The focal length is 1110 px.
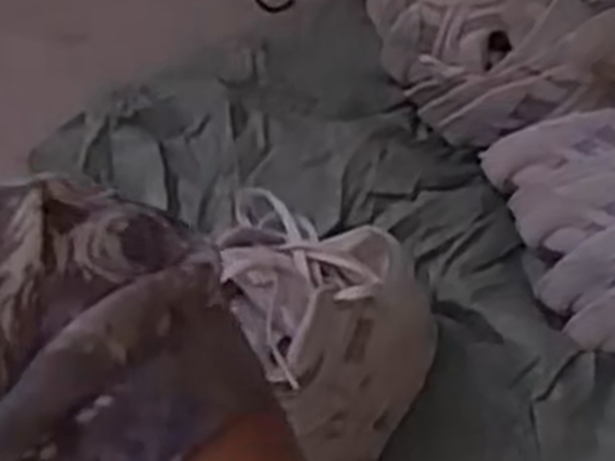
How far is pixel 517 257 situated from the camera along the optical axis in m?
1.008

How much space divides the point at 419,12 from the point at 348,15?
0.717ft

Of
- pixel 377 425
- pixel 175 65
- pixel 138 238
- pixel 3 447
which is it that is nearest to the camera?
pixel 3 447

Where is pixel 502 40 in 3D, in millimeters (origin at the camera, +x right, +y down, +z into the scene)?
(183, -179, 1031)

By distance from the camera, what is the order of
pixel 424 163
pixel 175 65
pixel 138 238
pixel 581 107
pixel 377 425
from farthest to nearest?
1. pixel 175 65
2. pixel 424 163
3. pixel 581 107
4. pixel 377 425
5. pixel 138 238

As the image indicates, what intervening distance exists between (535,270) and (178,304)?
782mm

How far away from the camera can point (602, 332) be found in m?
0.896

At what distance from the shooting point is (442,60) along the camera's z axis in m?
1.080

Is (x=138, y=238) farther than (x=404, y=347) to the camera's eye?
No

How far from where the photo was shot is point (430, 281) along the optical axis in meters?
1.003

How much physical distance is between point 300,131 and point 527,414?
372mm

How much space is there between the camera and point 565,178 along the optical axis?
957mm

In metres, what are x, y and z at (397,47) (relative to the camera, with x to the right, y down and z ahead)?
(0.094, -0.191, 1.158)

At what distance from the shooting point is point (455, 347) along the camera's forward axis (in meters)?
0.954

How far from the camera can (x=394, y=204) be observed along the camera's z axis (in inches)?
40.27

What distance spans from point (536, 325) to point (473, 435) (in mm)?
108

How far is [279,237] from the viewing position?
800 mm

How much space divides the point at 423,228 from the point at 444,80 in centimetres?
17.0

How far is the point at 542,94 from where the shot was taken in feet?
3.288

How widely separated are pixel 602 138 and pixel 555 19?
0.478 feet

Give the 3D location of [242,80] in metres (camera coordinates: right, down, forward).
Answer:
(-0.066, -0.156, 1.168)

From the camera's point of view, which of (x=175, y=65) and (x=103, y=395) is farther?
(x=175, y=65)

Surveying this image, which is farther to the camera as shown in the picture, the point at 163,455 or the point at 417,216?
the point at 417,216
